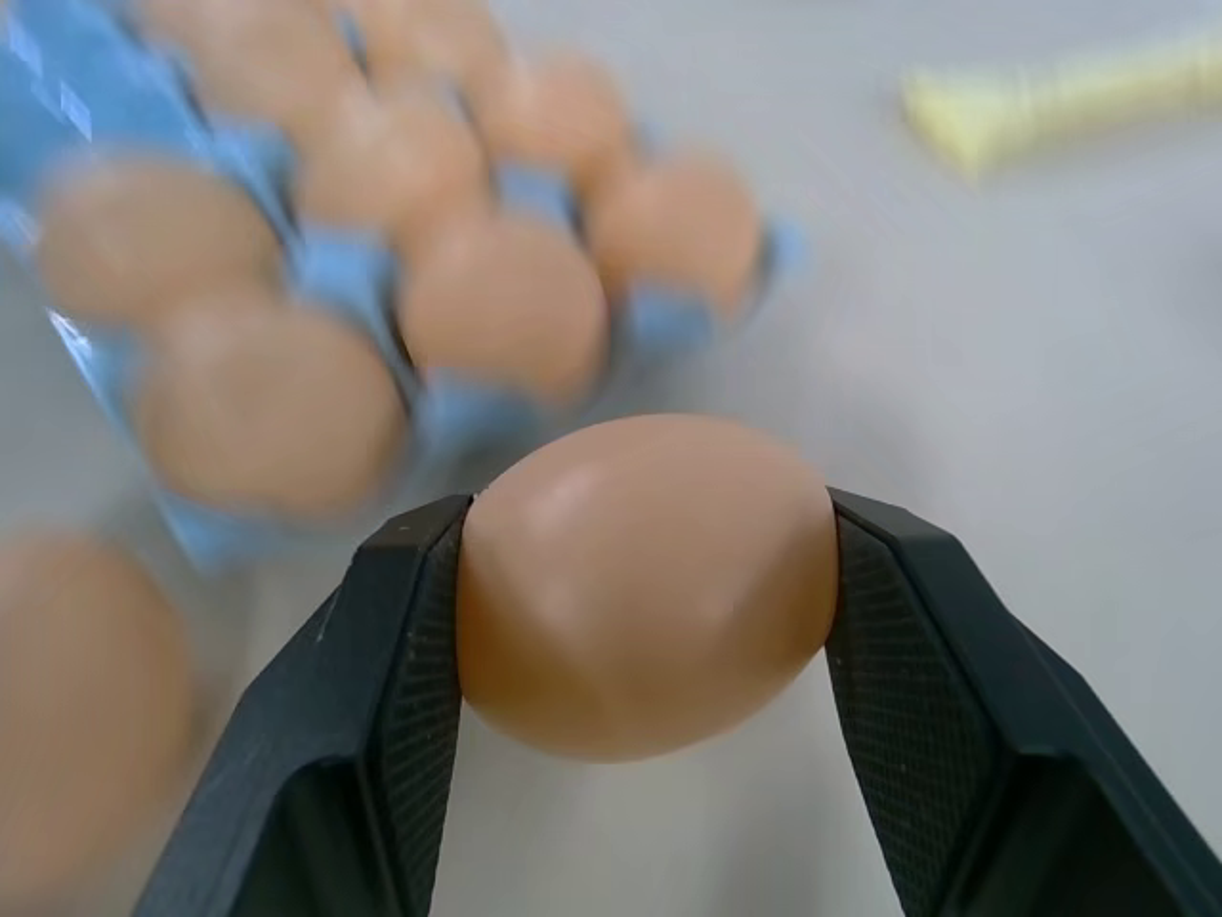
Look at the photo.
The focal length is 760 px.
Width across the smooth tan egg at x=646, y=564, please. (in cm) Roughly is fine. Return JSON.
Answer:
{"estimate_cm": 4}
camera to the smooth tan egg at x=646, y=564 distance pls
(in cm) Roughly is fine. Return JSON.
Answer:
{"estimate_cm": 8}
